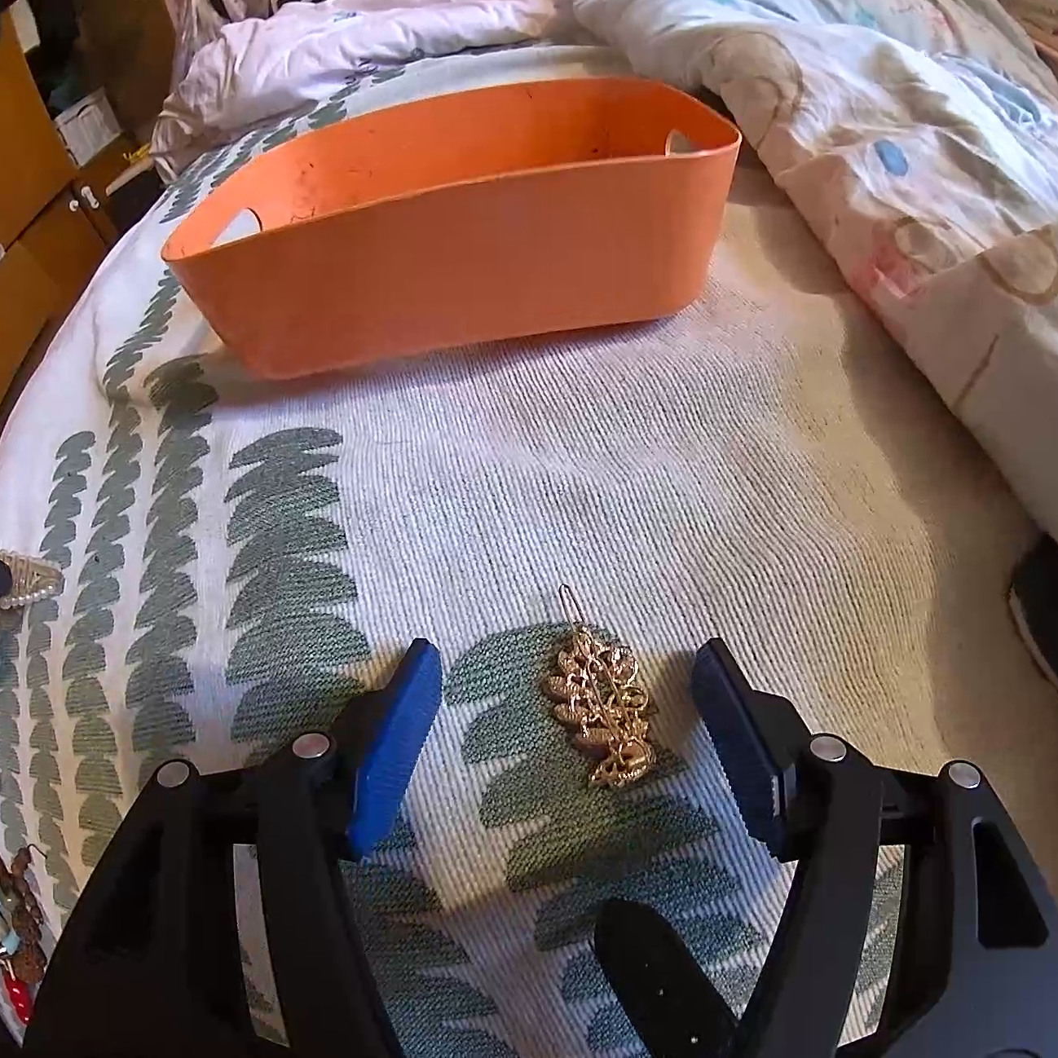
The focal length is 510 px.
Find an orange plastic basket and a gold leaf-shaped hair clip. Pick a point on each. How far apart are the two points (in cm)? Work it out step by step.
Orange plastic basket: at (451, 268), depth ≈ 12.5 cm
Gold leaf-shaped hair clip: at (602, 716), depth ≈ 10.6 cm
Offset across the image ≈ 12.0 cm
Depth offset = 12.5 − 10.6 = 1.9 cm
Distance = √(offset across the image² + depth offset²) = √(12.0² + 1.9²) = 12.1 cm
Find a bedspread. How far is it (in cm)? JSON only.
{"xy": [655, 504], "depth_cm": 13.5}
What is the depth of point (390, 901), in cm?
8.4
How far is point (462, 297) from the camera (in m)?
0.136
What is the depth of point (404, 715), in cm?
8.9
